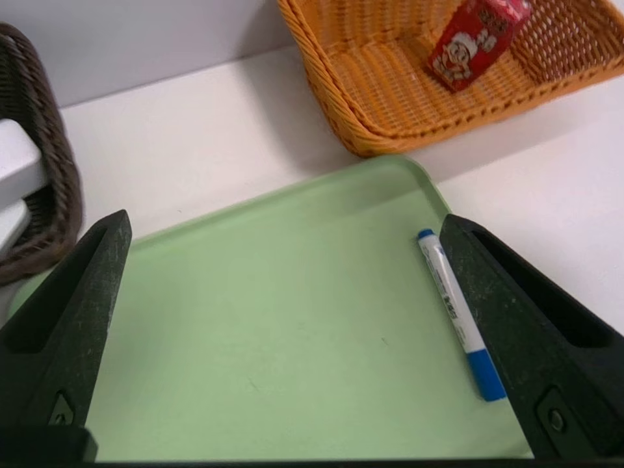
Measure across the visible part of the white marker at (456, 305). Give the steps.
Physical size ~ 14.4 cm
Edge pixels: (424, 229), (496, 400)
Size in the image = sqrt((496 - 424)**2 + (400 - 229)**2) = 186 px
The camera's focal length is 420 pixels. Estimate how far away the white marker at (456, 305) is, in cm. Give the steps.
Distance = focal length * physical size / size in the image = 420 * 14.4 / 186 = 32.5 cm
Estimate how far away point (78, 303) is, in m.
0.09
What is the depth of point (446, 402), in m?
0.33
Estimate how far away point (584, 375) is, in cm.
6.8
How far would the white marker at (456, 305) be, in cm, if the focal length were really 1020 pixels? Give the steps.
Distance = focal length * physical size / size in the image = 1020 * 14.4 / 186 = 79.0 cm
